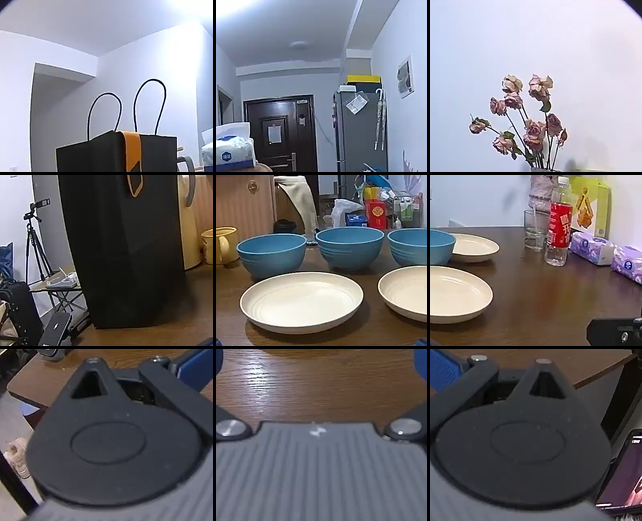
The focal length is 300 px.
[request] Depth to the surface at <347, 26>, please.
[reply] Somewhere near 2904mm.
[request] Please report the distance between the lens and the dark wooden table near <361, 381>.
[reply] That's 325mm.
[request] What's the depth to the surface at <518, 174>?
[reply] I'd say 1079mm.
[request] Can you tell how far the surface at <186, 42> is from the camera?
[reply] 2275mm from the camera.
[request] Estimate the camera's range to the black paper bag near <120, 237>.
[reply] Maybe 396mm.
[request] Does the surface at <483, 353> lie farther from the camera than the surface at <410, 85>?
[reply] Nope.
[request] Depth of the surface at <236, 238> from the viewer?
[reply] Roughly 770mm from the viewpoint.
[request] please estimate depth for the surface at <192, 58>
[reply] Close to 2350mm.
